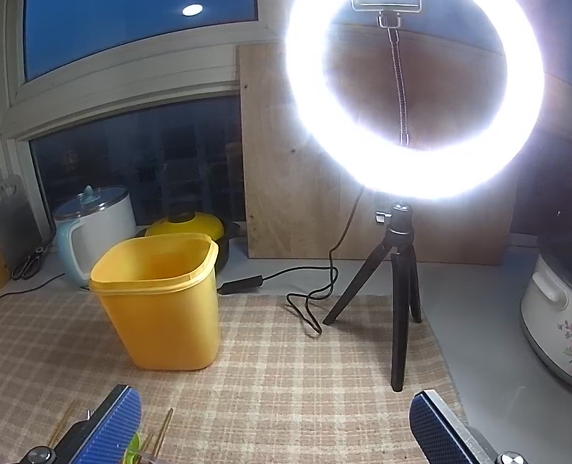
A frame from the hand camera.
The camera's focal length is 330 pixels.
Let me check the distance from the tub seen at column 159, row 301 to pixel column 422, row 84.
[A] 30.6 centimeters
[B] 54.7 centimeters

B

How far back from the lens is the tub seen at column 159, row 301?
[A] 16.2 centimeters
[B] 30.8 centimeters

B

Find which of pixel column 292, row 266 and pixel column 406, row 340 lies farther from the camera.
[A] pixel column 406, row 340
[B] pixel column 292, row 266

B

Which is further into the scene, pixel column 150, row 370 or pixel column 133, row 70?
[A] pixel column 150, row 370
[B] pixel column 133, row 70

B

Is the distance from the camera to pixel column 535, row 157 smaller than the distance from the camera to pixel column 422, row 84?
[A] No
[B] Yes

A

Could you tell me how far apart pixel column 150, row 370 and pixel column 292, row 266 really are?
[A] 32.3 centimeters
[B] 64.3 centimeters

A

